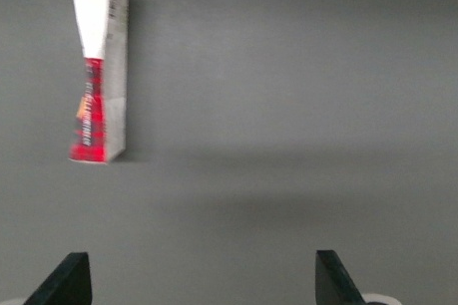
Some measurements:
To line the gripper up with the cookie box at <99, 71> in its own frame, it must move seventy-three millimetres up.
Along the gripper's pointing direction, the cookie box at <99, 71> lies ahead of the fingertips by two hundred eighty-seven millimetres.
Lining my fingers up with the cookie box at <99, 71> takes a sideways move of one hundred thirty-one millimetres to the left.
